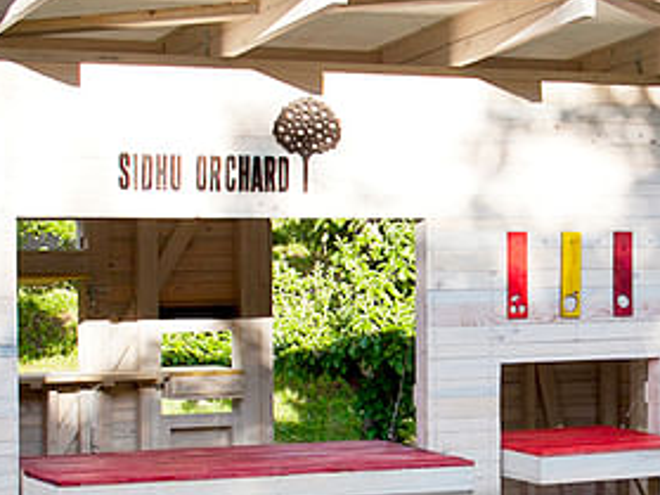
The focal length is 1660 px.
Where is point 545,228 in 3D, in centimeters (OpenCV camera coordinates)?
(99, -9, 762)

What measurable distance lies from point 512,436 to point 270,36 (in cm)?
227

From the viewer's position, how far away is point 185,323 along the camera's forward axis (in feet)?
33.0

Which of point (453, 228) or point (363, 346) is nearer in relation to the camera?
point (453, 228)

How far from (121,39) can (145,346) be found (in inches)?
123

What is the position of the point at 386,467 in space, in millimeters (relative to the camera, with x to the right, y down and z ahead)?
(231, 899, 6758)

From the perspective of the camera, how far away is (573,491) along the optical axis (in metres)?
10.1

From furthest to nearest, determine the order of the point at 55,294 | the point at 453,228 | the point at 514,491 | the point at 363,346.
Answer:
the point at 55,294 → the point at 363,346 → the point at 514,491 → the point at 453,228

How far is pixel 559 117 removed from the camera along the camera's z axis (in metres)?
7.69

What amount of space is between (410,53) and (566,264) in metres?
1.21

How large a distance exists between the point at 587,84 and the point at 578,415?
10.1ft

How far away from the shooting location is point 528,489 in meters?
9.96

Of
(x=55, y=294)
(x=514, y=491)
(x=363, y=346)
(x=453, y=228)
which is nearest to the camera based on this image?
(x=453, y=228)

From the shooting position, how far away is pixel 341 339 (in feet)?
50.4

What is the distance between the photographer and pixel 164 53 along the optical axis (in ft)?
23.5

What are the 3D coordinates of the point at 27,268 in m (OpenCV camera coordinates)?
(-1.71, 0.13, 9.64)

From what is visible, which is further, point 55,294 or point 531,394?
point 55,294

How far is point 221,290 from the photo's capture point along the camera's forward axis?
33.5 ft

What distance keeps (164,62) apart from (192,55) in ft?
0.82

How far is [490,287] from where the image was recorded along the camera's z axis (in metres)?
7.48

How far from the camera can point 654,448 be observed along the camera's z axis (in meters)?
7.44

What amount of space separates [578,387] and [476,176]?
10.2ft
